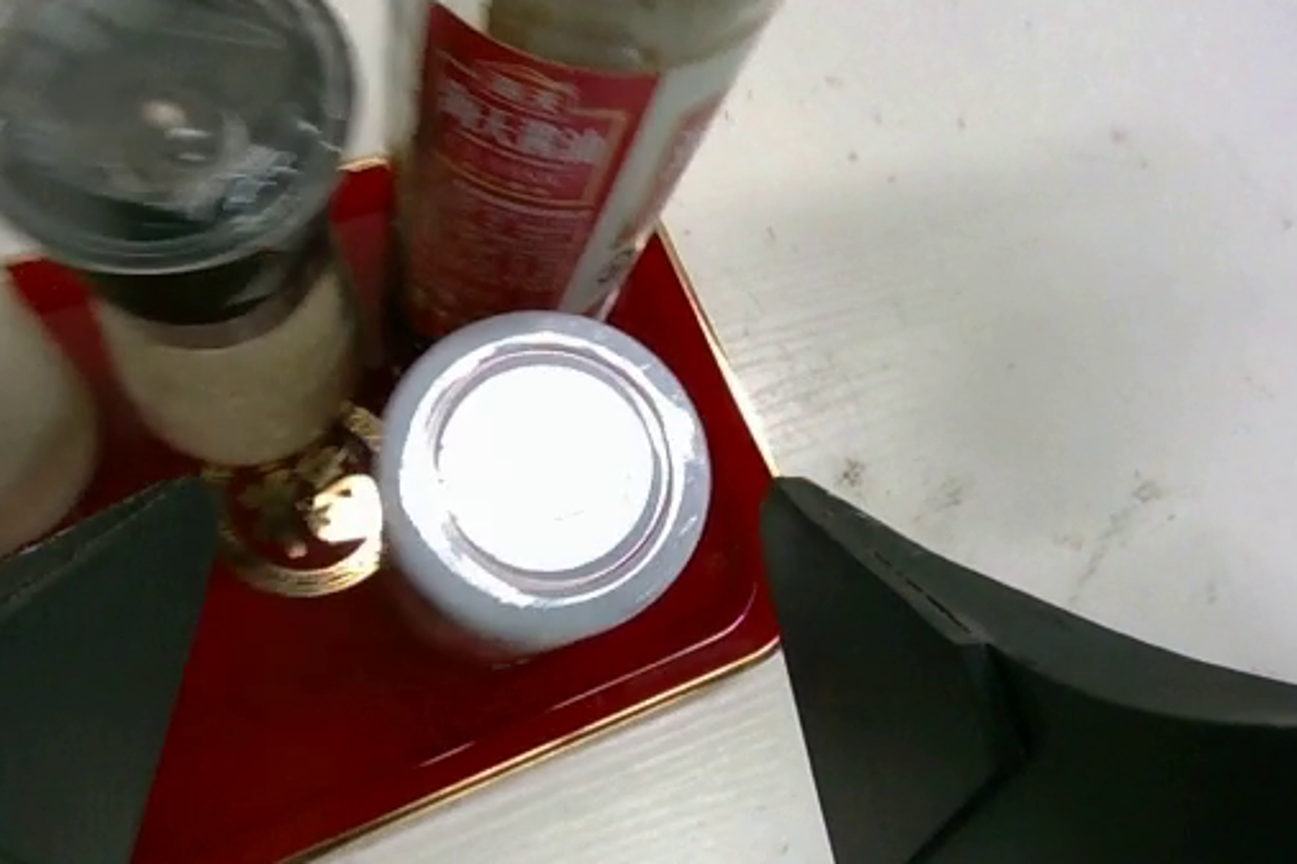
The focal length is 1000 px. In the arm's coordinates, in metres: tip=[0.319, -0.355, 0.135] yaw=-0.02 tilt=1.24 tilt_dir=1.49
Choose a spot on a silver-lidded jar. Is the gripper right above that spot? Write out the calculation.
Silver-lidded jar: pixel (149, 106)
Going straight down, the gripper lands at: (460, 540)
Offset right in the image ≈ -0.053 m
Offset up in the image ≈ 0.058 m
Image right, in the arm's axes = (cos(yaw), sin(yaw)) = (cos(-0.02), sin(-0.02)) = (1.000, -0.020)
Image up, in the arm's axes = (-sin(yaw), cos(yaw)) = (0.020, 1.000)
Move = offset right * image right + offset up * image up = -0.053 * (1.000, -0.020) + 0.058 * (0.020, 1.000) = (-0.052, 0.059) m
Goal = tip + move = (0.319, -0.355) + (-0.052, 0.059) = (0.267, -0.296) m
Distance to move = sqrt((-0.052)^2 + 0.059^2) = 0.079 m
Lined up (within 0.02 m)? 0.079 >= 0.02, so no
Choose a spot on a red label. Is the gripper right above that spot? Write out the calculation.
Red label: pixel (519, 152)
Going straight down, the gripper lands at: (460, 540)
Offset right in the image ≈ 0.005 m
Offset up in the image ≈ 0.057 m
Image right, in the arm's axes = (cos(yaw), sin(yaw)) = (cos(-0.02), sin(-0.02)) = (1.000, -0.020)
Image up, in the arm's axes = (-sin(yaw), cos(yaw)) = (0.020, 1.000)
Move = offset right * image right + offset up * image up = 0.005 * (1.000, -0.020) + 0.057 * (0.020, 1.000) = (0.006, 0.057) m
Goal = tip + move = (0.319, -0.355) + (0.006, 0.057) = (0.325, -0.298) m
Distance to move = sqrt(0.006^2 + 0.057^2) = 0.057 m
Lined up (within 0.02 m)? 0.057 >= 0.02, so no
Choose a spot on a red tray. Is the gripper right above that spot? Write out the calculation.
Red tray: pixel (319, 729)
Going straight down, the gripper lands at: (460, 540)
Offset right in the image ≈ -0.024 m
Offset up in the image ≈ -0.028 m
Image right, in the arm's axes = (cos(yaw), sin(yaw)) = (cos(-0.02), sin(-0.02)) = (1.000, -0.020)
Image up, in the arm's axes = (-sin(yaw), cos(yaw)) = (0.020, 1.000)
Move = offset right * image right + offset up * image up = -0.024 * (1.000, -0.020) + (-0.028) * (0.020, 1.000) = (-0.025, -0.028) m
Goal = tip + move = (0.319, -0.355) + (-0.025, -0.028) = (0.294, -0.383) m
Distance to move = sqrt((-0.025)^2 + (-0.028)^2) = 0.038 m
Lined up (within 0.02 m)? 0.038 >= 0.02, so no
